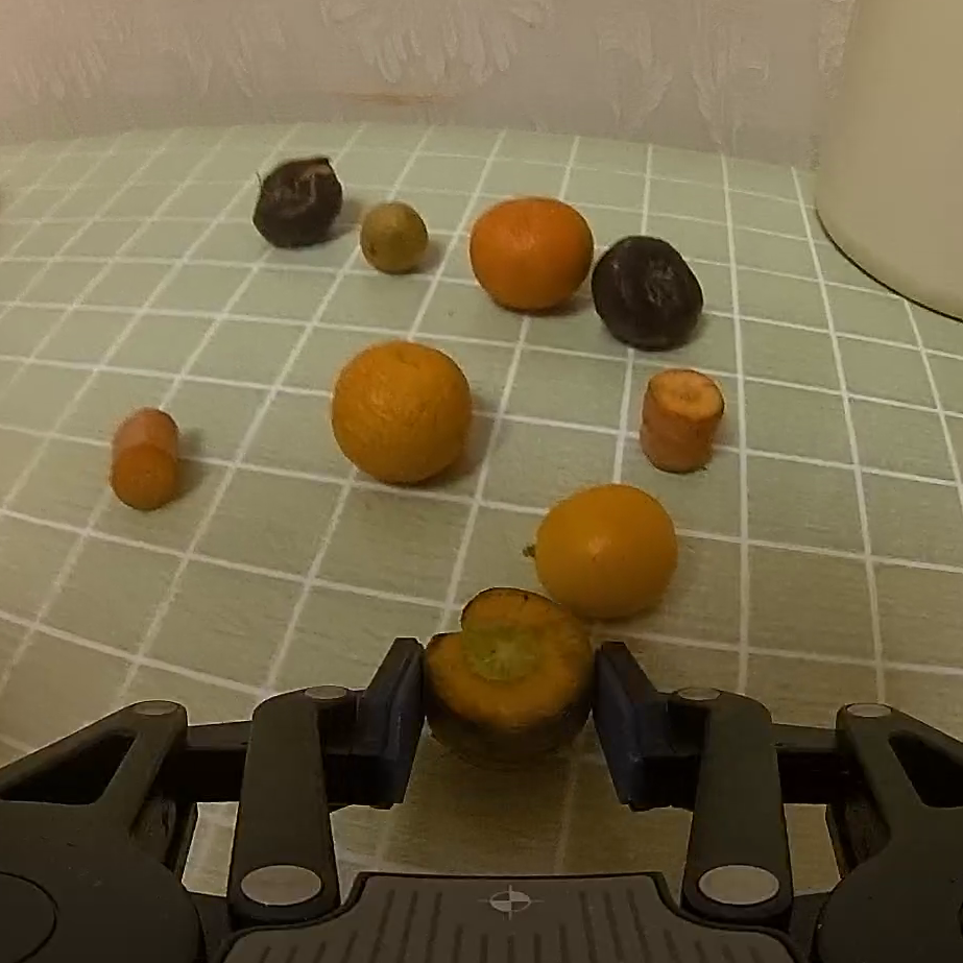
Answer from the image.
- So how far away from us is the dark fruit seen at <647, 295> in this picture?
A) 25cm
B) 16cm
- A
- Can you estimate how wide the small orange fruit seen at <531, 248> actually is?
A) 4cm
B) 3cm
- A
